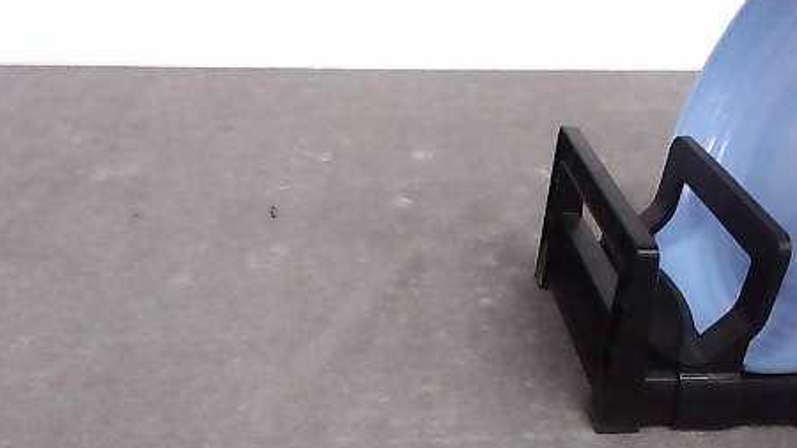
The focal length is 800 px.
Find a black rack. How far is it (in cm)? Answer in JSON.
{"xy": [657, 372], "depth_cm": 30.9}
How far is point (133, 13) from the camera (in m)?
0.669
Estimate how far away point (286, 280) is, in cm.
40.0
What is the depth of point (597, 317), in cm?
32.2
